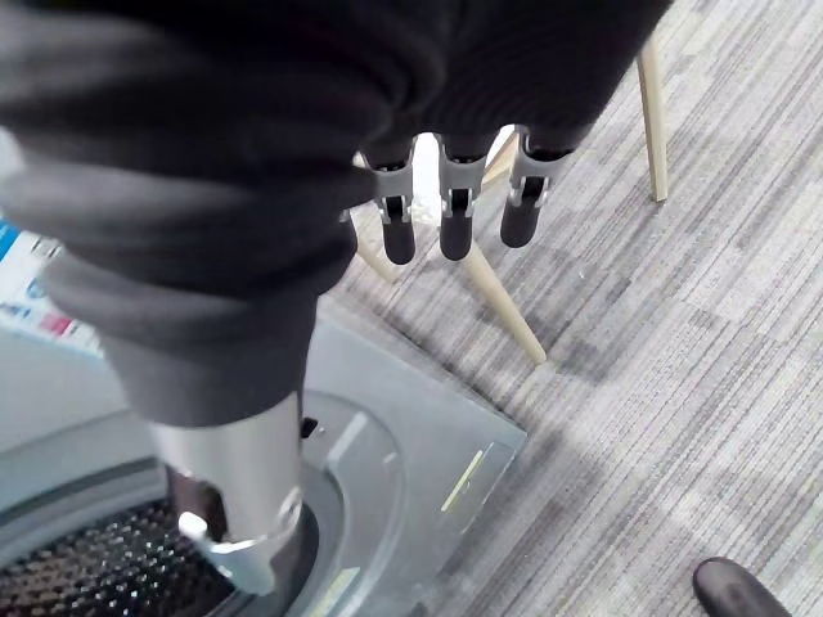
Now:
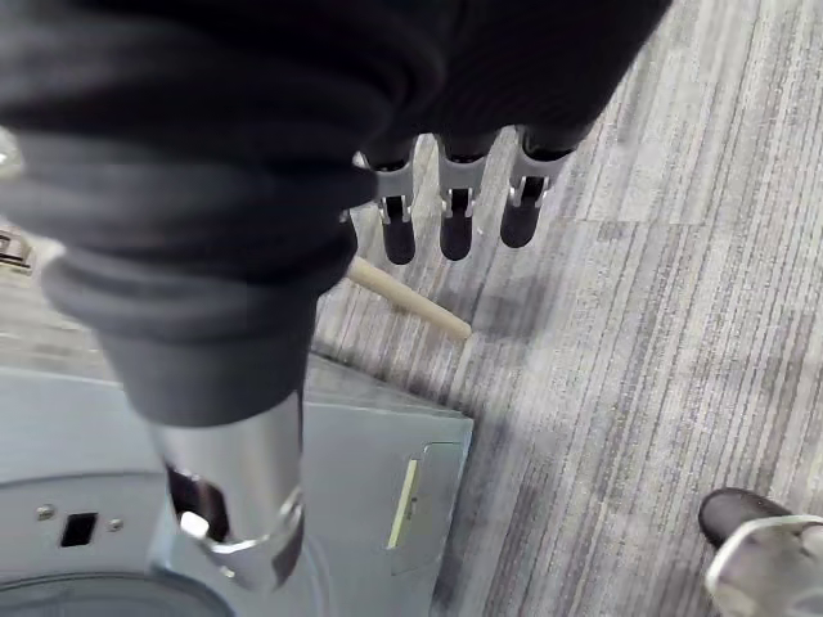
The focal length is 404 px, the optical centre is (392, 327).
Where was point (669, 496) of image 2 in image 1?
[676, 549]
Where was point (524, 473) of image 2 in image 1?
[555, 491]
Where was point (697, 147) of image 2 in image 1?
[804, 276]
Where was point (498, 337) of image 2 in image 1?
[569, 372]
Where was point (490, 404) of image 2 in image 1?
[543, 425]
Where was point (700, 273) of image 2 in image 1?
[768, 382]
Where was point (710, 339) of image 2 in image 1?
[757, 439]
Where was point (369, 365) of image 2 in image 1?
[440, 354]
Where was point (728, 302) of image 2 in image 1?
[783, 415]
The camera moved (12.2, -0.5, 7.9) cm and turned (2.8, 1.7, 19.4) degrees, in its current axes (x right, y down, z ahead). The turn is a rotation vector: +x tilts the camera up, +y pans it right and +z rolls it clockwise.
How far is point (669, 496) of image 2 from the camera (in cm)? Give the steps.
In image 1: (676, 549)
Lens distortion: small
Corrected for the turn = (676, 549) rotated by (-2.8, -1.7, -19.4) degrees = (725, 463)
Parallax in x = 725 - 669 = 56 px
Pixels from centre = 725 - 392 = 333 px
Depth = (focal length * move right - pixels from centre * move ahead) / parallax = (404 * 12.2 - 333 * 7.9) / 56 = (4928.8 - 2630.7) / 56 = 2298.1 / 56 = 41.0 cm
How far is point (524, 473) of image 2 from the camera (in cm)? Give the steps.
In image 1: (555, 491)
Lens distortion: small
Corrected for the turn = (555, 491) rotated by (-2.8, -1.7, -19.4) degrees = (593, 449)
Parallax in x = 593 - 524 = 69 px
Pixels from centre = 593 - 392 = 201 px
Depth = (focal length * move right - pixels from centre * move ahead) / parallax = (404 * 12.2 - 201 * 7.9) / 69 = (4928.8 - 1587.9) / 69 = 3340.9 / 69 = 48.4 cm
